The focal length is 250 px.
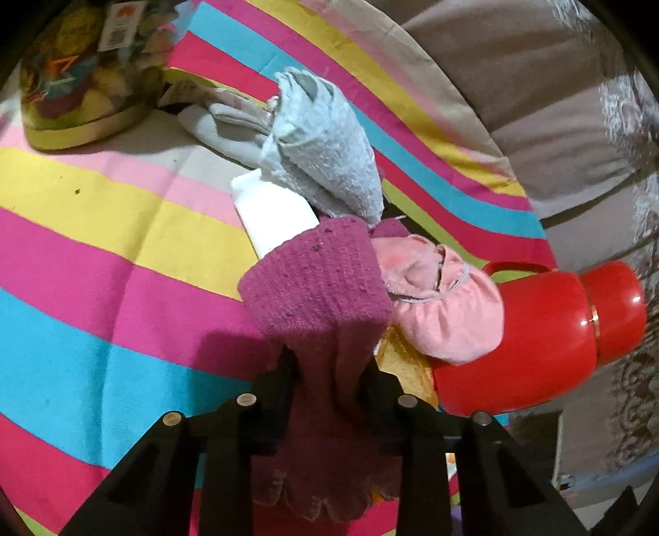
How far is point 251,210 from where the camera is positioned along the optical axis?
0.469 feet

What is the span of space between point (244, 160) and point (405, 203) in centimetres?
22.8

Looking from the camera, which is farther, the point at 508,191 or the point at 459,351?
the point at 508,191

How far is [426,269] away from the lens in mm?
144

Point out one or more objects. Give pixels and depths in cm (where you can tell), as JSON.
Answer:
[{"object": "shiny printed bag", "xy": [82, 74]}, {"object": "knitted magenta wool glove", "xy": [325, 297], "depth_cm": 9.8}, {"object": "orange cloth", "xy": [407, 363], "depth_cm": 17.6}, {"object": "grey fluffy cloth", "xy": [329, 148], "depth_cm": 11.5}]

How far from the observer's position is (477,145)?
1.292ft

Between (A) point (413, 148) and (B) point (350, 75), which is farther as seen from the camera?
(A) point (413, 148)

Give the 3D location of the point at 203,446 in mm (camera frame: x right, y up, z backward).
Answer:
(-40, -55, -64)

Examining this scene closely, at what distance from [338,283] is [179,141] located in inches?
6.32

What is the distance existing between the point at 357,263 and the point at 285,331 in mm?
44

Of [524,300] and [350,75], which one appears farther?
[350,75]

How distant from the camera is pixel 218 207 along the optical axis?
14.9 cm

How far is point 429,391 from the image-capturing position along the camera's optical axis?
0.18 m

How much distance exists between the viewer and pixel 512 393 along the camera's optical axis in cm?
15.5

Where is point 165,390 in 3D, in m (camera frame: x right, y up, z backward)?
(-0.077, -0.052, -0.097)

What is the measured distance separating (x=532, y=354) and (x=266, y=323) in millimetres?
195

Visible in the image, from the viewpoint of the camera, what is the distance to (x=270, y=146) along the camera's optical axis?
12.3 centimetres

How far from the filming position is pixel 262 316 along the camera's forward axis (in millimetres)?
117
